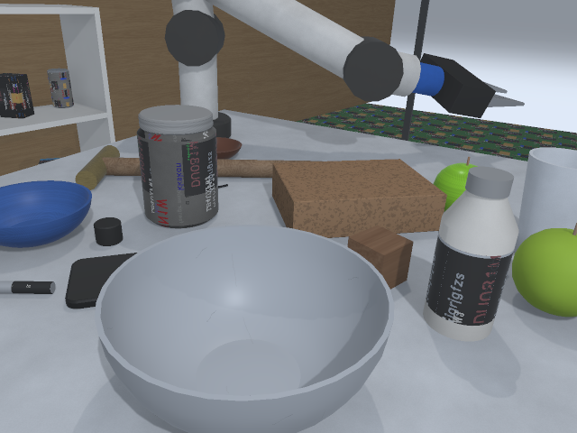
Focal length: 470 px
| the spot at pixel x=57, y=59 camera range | 2495mm |
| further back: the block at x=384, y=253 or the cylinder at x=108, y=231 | The cylinder |
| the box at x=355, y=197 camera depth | 496mm |
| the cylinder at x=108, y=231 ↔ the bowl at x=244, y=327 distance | 194mm |
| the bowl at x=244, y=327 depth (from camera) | 354mm |
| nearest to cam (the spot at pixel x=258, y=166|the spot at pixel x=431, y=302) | The spot at pixel x=431, y=302 |
